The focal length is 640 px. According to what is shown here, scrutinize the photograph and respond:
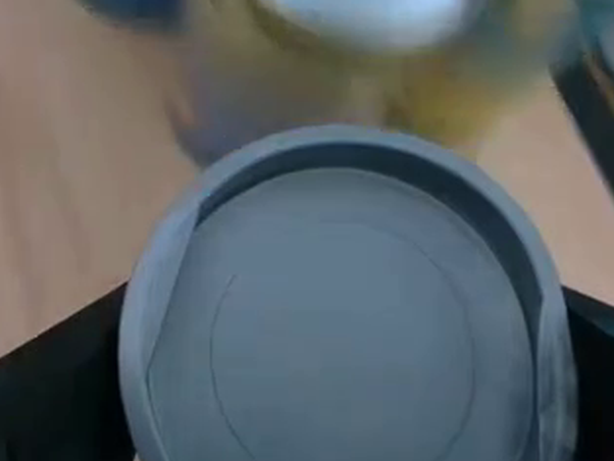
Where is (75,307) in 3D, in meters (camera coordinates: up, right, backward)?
(-0.028, -0.087, -0.236)

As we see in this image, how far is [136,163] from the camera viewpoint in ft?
0.701

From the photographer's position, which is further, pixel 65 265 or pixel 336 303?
pixel 65 265

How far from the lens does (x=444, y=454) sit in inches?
3.56

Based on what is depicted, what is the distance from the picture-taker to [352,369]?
93 mm

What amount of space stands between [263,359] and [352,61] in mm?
74

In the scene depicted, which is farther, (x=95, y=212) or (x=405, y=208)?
(x=95, y=212)

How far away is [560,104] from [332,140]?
0.654ft

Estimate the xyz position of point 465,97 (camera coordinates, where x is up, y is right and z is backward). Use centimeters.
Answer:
(4.2, 4.9, -19.7)

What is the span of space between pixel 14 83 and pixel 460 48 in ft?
0.601

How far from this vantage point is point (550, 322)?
0.093 meters

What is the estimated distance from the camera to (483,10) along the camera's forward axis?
0.162m

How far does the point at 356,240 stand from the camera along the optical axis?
0.100 meters

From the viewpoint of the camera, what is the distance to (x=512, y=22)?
162 mm

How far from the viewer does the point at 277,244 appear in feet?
0.319

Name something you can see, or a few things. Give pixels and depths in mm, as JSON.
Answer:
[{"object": "upright grey-lidded can", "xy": [338, 346], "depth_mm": 94}]

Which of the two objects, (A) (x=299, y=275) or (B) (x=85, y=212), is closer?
(A) (x=299, y=275)

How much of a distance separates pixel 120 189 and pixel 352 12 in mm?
111
